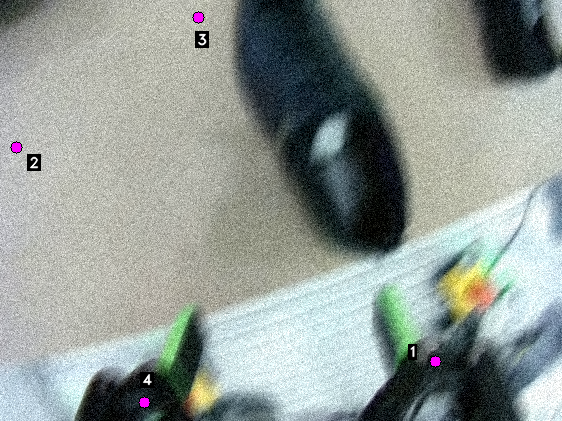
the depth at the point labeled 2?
23.6 centimetres

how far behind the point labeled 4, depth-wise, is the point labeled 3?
16.1 centimetres

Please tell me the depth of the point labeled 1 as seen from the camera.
8.5 centimetres

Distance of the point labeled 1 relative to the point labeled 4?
9.6 centimetres

